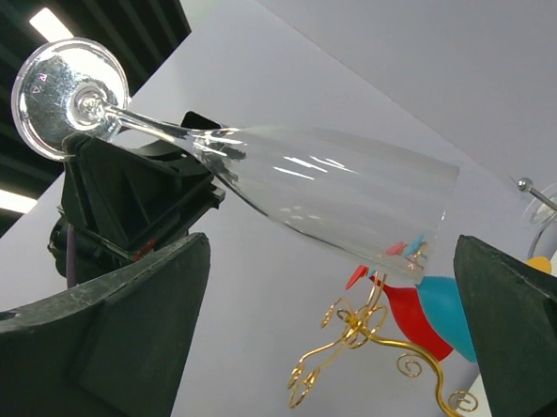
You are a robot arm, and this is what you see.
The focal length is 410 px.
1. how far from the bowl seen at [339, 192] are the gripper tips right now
Distance is 2.7cm.
